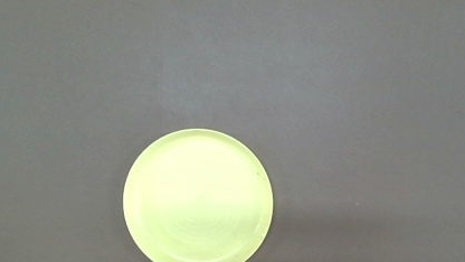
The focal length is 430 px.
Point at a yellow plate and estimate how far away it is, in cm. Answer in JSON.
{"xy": [198, 204], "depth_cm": 55.3}
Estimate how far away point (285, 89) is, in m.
0.54
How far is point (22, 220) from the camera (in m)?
0.56
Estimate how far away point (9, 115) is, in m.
0.54
